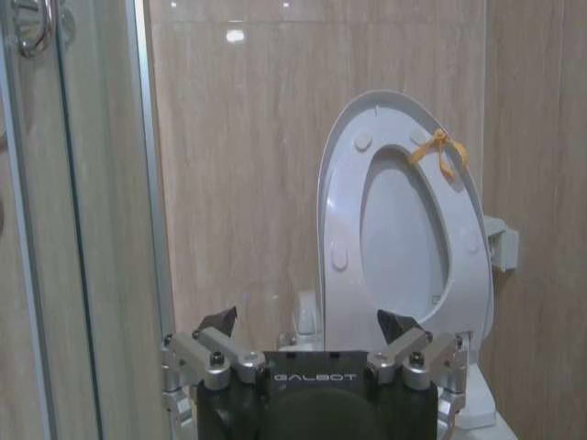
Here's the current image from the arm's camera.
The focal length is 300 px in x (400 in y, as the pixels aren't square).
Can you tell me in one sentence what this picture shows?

A robot gripper is in front of a toilet with its seat and lid up, in a bathroom with beige walls and a glass panel on the left.

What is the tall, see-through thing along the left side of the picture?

A metal-framed glass panel

What is the true 3D distance from the spot at (152, 284) to the spot at (190, 41)? Tell me briefly.

Close to 550mm.

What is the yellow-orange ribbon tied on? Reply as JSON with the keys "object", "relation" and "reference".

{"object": "yellow-orange ribbon", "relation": "on", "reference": "toilet seat"}

